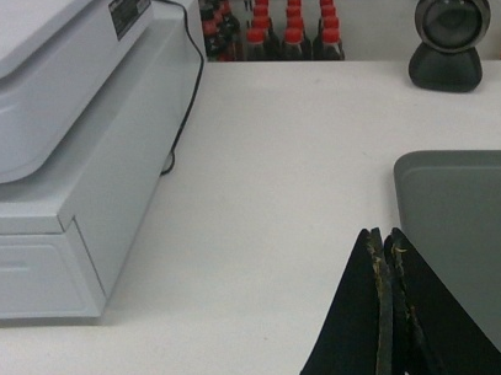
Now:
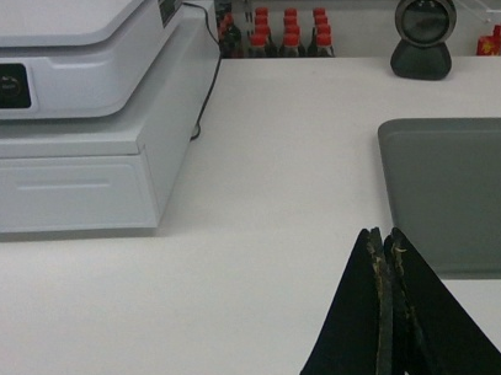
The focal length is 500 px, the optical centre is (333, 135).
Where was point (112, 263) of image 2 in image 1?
[36, 370]
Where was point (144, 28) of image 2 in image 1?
[86, 46]
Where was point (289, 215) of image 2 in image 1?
[277, 293]
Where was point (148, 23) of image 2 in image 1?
[93, 39]
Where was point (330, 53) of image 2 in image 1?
[338, 51]
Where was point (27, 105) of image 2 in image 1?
out of view
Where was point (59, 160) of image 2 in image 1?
out of view
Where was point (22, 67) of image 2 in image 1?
out of view
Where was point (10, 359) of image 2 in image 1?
out of view
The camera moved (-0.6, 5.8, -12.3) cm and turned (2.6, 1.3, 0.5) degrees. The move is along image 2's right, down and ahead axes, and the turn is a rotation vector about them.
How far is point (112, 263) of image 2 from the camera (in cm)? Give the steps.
Same point in image 1: (36, 370)
Lens distortion: small
With the camera's turn undone = (36, 370) rotated by (-2.6, -1.3, -0.5) degrees = (16, 405)
Disparity in y = 405 − 263 = 142 px
Pixels from centre = 405 − 135 = 270 px
Depth = (focal length × move down − pixels from centre × move ahead) ÷ disparity = (500 × 5.8 − 270 × (-12.3)) ÷ 142 = (2900 − (-3321)) ÷ 142 = 6221 ÷ 142 = 43.8 cm
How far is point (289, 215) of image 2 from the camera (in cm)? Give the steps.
Same point in image 1: (277, 293)
Lens distortion: small
With the camera's turn undone = (277, 293) rotated by (-2.6, -1.3, -0.5) degrees = (266, 319)
Disparity in y = 319 − 215 = 104 px
Pixels from centre = 319 − 135 = 184 px
Depth = (focal length × move down − pixels from centre × move ahead) ÷ disparity = (500 × 5.8 − 184 × (-12.3)) ÷ 104 = (2900 − (-2263.2)) ÷ 104 = 5163.2 ÷ 104 = 49.6 cm
